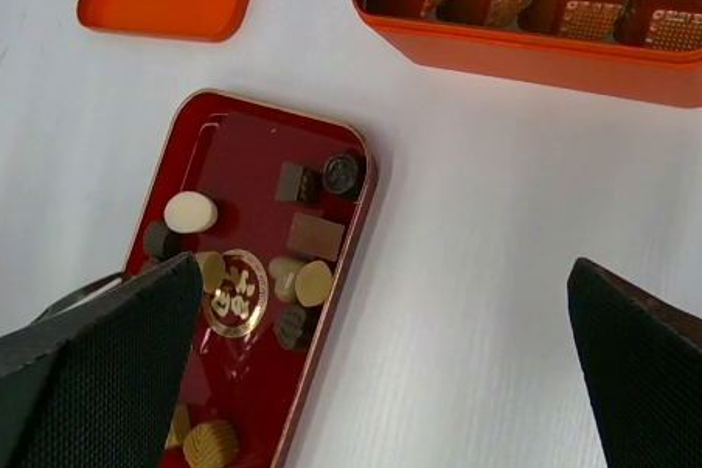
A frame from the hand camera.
How wide does the chocolate at 314,237 measure (cm)?
2.2 centimeters

How far does the dark red tray at 229,139 lie from the point of view of this shot (cm)?
41.0 centimeters

The chocolate at 314,237 and the orange box at 578,61: which is further from the camera?
the chocolate

